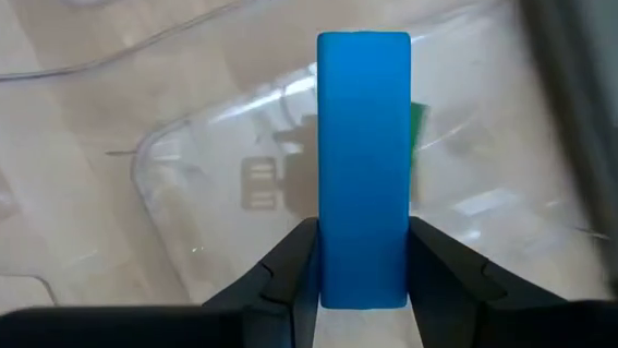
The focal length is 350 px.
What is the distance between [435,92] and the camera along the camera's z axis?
0.19 metres

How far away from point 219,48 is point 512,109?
16.5 cm

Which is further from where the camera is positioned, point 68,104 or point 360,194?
point 68,104

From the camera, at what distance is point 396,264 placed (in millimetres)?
93

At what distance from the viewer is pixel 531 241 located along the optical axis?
0.20m

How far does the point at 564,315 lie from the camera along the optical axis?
42 mm

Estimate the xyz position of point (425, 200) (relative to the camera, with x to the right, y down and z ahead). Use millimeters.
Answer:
(66, 15, 198)

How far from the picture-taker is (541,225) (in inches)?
7.75

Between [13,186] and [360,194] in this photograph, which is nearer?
[360,194]

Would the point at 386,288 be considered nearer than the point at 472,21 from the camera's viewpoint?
Yes

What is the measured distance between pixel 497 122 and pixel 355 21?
96 mm

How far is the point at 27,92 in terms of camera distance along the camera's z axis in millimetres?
201

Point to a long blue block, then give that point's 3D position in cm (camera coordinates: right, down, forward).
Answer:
[364,139], at (1.4, -0.9, 9.0)

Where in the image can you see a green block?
[417, 128]

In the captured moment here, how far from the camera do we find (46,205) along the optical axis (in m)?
0.21

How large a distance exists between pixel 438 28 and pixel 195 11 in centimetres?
13.1

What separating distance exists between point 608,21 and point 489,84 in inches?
2.57

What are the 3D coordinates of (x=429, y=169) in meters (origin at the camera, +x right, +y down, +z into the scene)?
(0.068, -0.002, 0.196)

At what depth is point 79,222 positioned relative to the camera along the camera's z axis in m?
0.21
